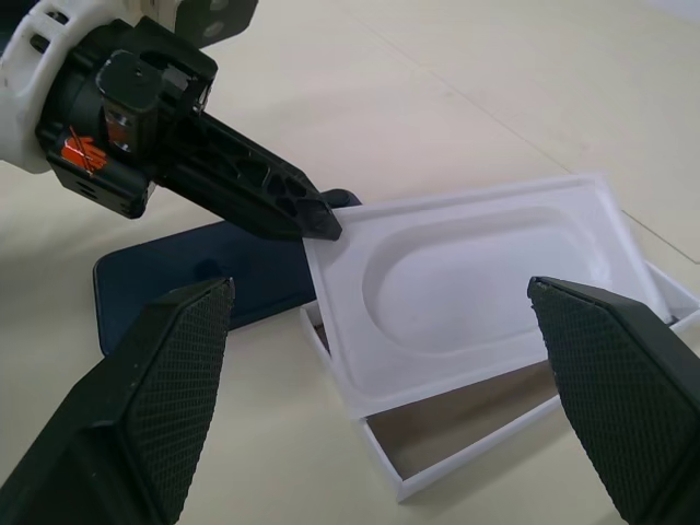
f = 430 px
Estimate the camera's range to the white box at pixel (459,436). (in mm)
The camera is 172 millimeters from the white box at pixel (459,436).

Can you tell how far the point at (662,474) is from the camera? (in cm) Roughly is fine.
Roughly 6 centimeters.

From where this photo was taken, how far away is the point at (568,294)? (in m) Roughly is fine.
The point at (568,294) sits about 0.09 meters away.

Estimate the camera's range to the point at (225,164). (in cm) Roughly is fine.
Estimated at 16 centimeters.

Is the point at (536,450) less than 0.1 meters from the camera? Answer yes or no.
no

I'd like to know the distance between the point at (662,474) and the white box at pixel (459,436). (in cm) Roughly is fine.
roughly 12 centimeters

